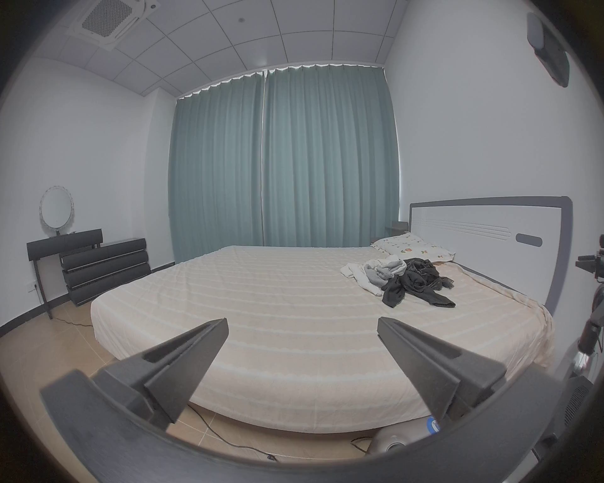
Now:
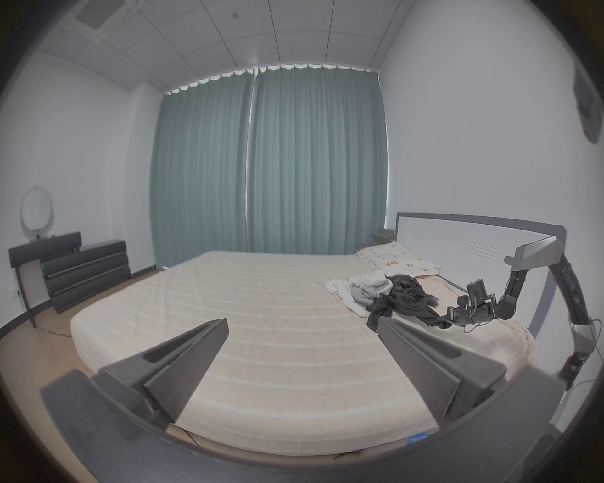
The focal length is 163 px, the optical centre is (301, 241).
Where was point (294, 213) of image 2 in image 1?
[309, 207]
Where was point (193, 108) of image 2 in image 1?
[207, 111]
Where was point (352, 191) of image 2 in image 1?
[365, 185]
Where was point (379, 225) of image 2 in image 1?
[393, 218]
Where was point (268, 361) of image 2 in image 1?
[286, 330]
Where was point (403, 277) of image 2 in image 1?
[417, 259]
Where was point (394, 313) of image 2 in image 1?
[407, 295]
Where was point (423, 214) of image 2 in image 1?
[435, 202]
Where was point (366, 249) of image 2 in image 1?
[381, 241]
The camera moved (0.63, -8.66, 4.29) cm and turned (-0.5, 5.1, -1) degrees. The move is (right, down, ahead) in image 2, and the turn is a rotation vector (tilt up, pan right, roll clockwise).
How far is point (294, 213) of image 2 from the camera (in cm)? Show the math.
Match in image 1: (309, 207)
Lens distortion: small
Without the rotation = (309, 207) rotated by (0.5, -5.1, 1) degrees = (295, 206)
Shift in y = 206 - 213 = -7 px, too small to triangulate
Estimated depth ≈ 189.7 cm
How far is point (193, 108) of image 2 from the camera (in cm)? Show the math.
Match in image 1: (207, 111)
Lens distortion: too large to triangulate
Estimated depth ≈ 165.2 cm
